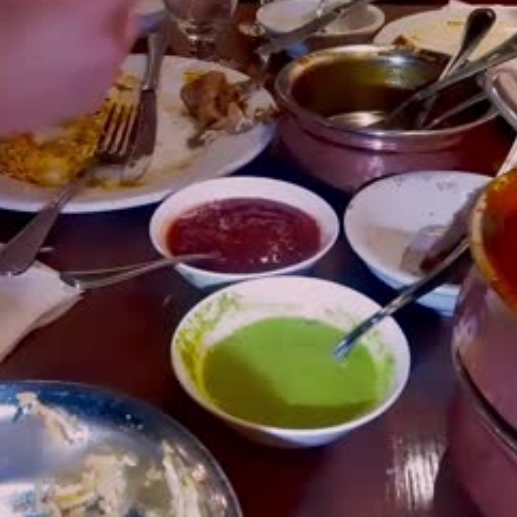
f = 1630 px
What's the span of the metal bowl with sauce at pixel column 366, row 92 along its longest direction?
Around 0.122 meters long.

Width of the small white bowl at pixel column 287, row 304 please.
0.118 meters wide.

depth from camera for the metal bowl with sauce at pixel column 366, row 92
I'd say 1.018 meters.

Please estimate the real-world length of the red sauce bowl at pixel column 244, row 229, taking its longest visible dimension.
I'd guess 0.103 meters.

